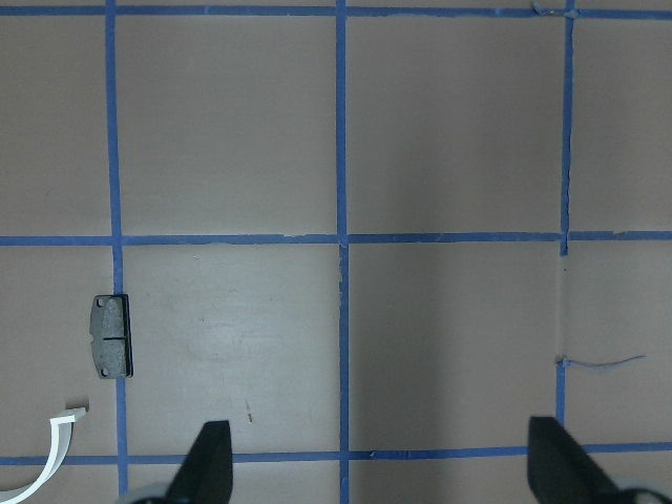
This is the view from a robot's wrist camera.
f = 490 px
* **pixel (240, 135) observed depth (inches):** 20.3
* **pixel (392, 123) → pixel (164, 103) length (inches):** 9.5
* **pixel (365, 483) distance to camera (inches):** 21.3
